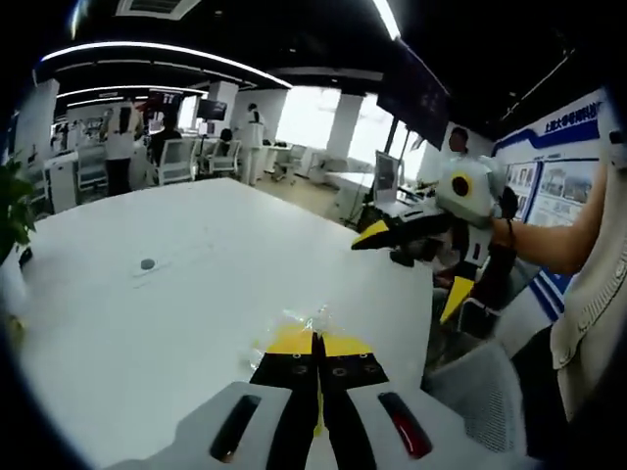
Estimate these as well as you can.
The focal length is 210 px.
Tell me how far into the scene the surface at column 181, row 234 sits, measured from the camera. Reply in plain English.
Around 50.3 cm.
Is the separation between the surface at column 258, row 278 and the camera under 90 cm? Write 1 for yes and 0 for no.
1
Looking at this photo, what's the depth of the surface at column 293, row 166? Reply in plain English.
Around 453.1 cm.
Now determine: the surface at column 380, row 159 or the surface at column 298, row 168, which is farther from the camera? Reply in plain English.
The surface at column 298, row 168 is the farther one.
